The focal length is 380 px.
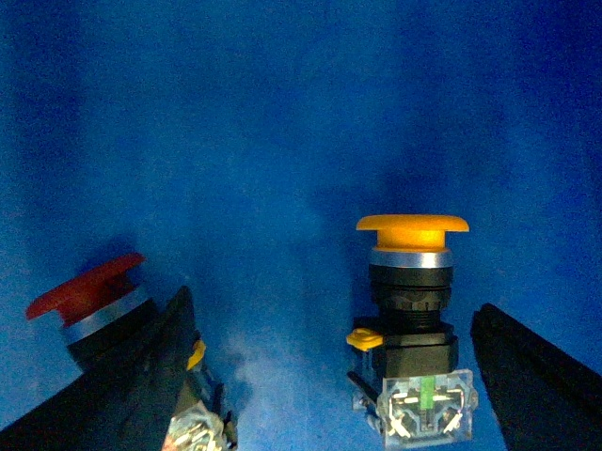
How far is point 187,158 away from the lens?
16.9cm

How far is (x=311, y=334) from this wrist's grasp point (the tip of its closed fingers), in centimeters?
7.3

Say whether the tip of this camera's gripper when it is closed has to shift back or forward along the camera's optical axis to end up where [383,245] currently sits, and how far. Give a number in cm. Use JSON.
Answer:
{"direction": "forward", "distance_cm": 4.2}

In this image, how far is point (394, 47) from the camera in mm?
185

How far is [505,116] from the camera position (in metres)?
0.188

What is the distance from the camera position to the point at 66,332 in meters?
0.127

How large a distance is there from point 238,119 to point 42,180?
89 millimetres

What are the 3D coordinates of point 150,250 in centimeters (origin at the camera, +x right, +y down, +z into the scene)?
(-6.6, 0.9, 16.4)

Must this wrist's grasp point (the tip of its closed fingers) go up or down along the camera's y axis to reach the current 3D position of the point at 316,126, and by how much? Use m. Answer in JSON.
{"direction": "up", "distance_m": 0.072}

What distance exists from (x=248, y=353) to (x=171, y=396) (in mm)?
81

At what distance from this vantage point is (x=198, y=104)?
0.172m

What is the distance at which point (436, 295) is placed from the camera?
13.3 centimetres

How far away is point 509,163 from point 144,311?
7.14 inches

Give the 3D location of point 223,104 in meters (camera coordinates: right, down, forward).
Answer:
(-0.036, -0.058, 0.173)

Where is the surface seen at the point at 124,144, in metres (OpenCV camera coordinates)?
(-0.079, -0.038, 0.167)

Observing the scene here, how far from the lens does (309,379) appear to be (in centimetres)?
16.7

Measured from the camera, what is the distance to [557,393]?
0.235ft

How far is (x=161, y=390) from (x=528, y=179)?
18.9 cm

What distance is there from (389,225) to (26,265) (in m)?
0.151

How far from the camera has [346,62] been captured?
0.182 m

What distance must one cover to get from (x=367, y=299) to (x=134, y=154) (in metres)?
0.124

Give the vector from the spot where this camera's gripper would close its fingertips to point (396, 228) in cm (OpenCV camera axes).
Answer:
(2.7, -2.3, 3.6)
